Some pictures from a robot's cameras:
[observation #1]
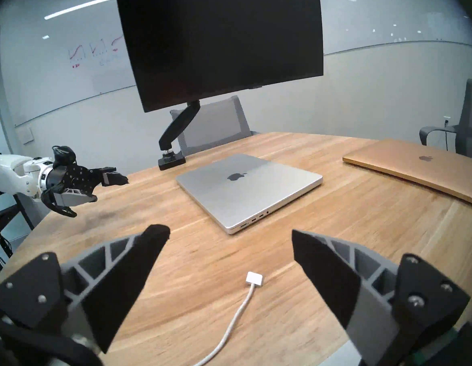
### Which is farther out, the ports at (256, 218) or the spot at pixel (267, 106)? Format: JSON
{"estimate": "spot at pixel (267, 106)"}

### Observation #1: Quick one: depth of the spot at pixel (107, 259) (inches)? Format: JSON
{"estimate_in": 3}

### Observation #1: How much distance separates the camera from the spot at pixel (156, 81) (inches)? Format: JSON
{"estimate_in": 20}

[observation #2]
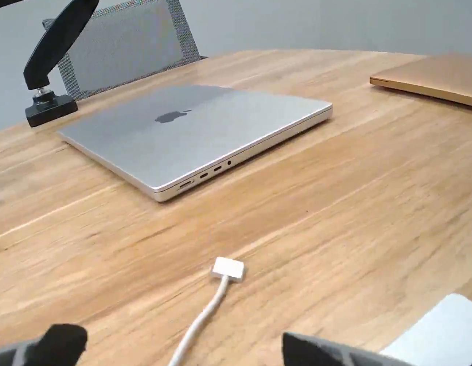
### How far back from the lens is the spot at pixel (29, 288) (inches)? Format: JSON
{"estimate_in": 9}

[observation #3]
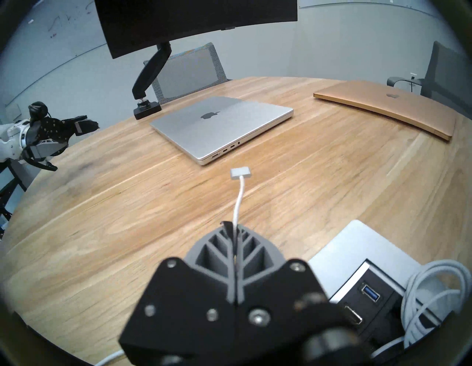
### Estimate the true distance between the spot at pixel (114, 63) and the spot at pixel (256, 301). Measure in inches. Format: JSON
{"estimate_in": 78}

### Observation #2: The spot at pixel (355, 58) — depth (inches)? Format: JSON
{"estimate_in": 25}

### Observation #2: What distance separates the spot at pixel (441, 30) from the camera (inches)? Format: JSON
{"estimate_in": 84}

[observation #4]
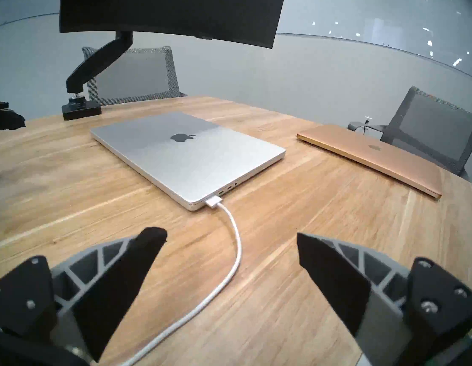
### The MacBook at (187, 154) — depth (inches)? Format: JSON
{"estimate_in": 12}

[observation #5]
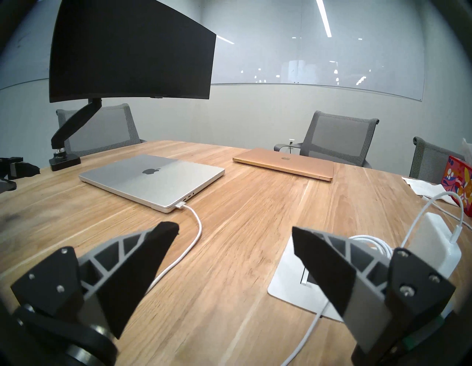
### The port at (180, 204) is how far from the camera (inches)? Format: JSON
{"estimate_in": 12}

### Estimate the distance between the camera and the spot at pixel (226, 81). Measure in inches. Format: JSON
{"estimate_in": 99}

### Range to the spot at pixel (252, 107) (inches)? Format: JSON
{"estimate_in": 97}

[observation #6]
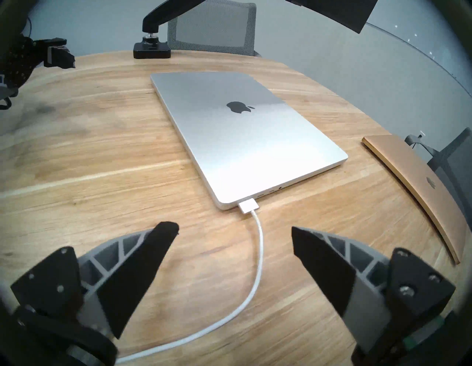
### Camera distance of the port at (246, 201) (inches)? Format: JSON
{"estimate_in": 7}

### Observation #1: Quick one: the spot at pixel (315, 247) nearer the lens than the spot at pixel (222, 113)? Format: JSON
{"estimate": true}

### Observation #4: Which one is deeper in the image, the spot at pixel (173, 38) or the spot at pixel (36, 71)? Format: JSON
{"estimate": "spot at pixel (173, 38)"}

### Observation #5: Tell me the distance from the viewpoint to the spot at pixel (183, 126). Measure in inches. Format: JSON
{"estimate_in": 104}

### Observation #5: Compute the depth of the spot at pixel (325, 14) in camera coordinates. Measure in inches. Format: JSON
{"estimate_in": 66}

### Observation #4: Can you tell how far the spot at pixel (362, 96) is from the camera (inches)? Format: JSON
{"estimate_in": 75}

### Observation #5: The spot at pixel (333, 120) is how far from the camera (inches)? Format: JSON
{"estimate_in": 45}

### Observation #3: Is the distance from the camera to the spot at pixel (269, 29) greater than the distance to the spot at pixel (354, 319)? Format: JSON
{"estimate": true}

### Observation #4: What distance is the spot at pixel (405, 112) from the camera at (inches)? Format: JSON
{"estimate_in": 38}

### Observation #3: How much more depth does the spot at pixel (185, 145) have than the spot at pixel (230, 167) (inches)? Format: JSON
{"estimate_in": 2}

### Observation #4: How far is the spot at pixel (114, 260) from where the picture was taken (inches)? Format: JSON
{"estimate_in": 3}

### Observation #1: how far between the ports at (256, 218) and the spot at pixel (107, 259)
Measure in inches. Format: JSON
{"estimate_in": 10}

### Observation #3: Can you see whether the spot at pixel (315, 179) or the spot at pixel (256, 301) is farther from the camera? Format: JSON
{"estimate": "spot at pixel (315, 179)"}

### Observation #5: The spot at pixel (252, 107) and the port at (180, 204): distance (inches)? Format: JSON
{"estimate_in": 95}

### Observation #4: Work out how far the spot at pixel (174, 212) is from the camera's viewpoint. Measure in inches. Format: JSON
{"estimate_in": 9}

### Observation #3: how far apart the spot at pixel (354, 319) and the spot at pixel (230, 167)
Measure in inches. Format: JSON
{"estimate_in": 8}

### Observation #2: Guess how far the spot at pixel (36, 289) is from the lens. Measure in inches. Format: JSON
{"estimate_in": 8}

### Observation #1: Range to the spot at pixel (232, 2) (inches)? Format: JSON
{"estimate_in": 21}

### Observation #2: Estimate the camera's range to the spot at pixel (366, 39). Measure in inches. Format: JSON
{"estimate_in": 98}

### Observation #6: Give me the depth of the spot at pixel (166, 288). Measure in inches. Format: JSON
{"estimate_in": 5}

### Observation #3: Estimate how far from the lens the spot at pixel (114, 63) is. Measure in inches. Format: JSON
{"estimate_in": 54}

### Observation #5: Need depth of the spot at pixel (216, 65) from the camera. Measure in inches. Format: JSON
{"estimate_in": 99}

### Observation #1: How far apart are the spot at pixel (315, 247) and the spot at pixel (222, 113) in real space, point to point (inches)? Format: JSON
{"estimate_in": 49}

